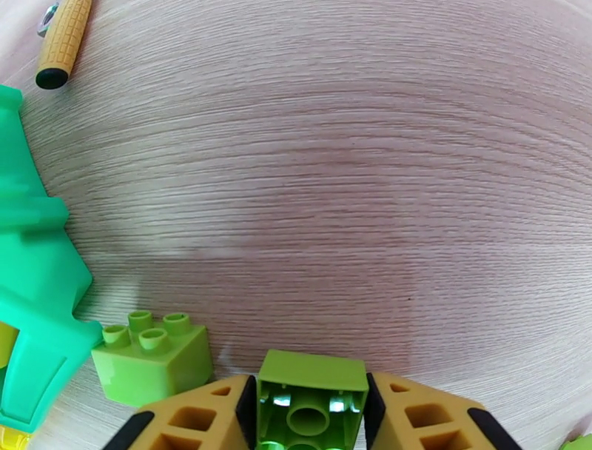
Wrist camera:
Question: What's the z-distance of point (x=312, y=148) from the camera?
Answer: 3.7 inches

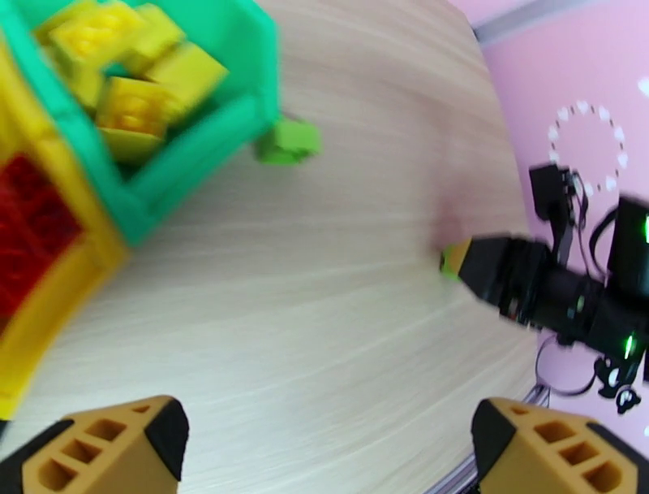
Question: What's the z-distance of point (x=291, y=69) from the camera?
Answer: 9.7 inches

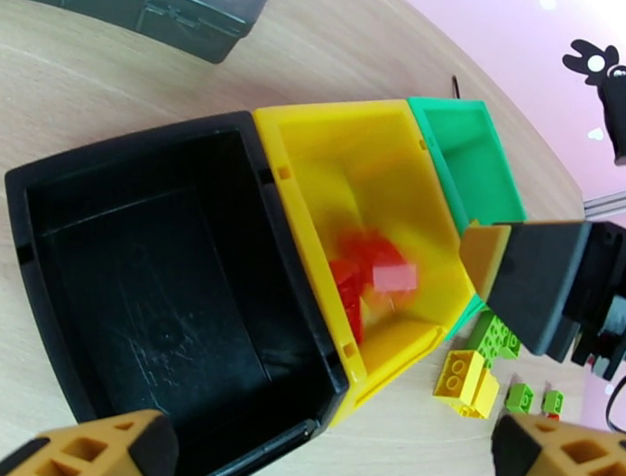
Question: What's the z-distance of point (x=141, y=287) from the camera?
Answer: 7.9 inches

